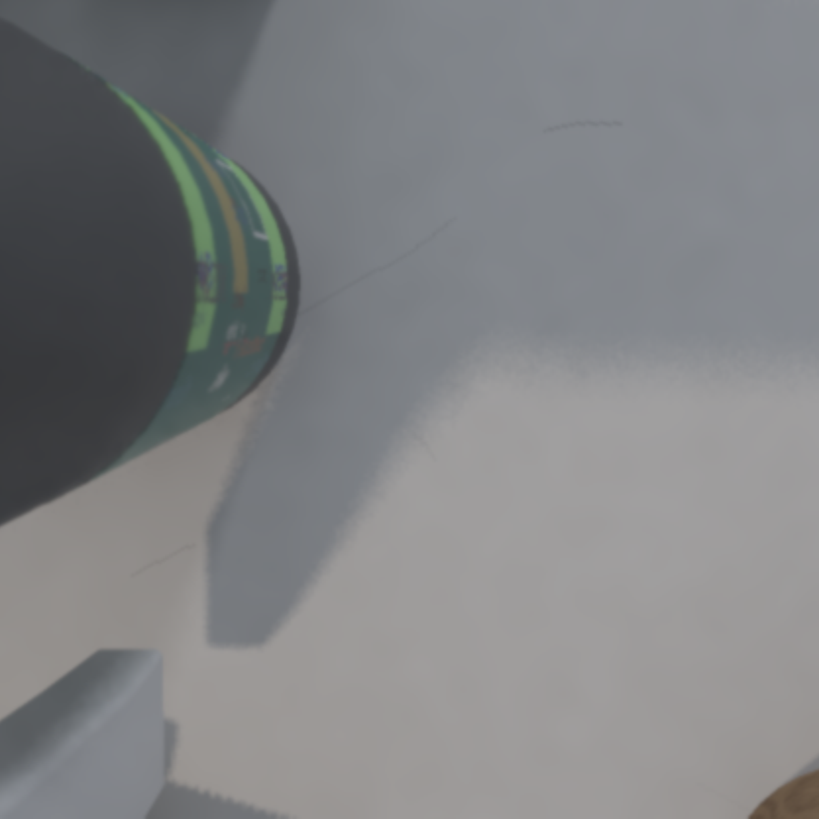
closer_to_gripper the point at column 658, row 148 vs the point at column 493, row 334: the point at column 493, row 334
the bottle sideways correction: 4 centimeters to the left
wrist frame vert delta from the tool axis to the bottle: 6 centimeters up
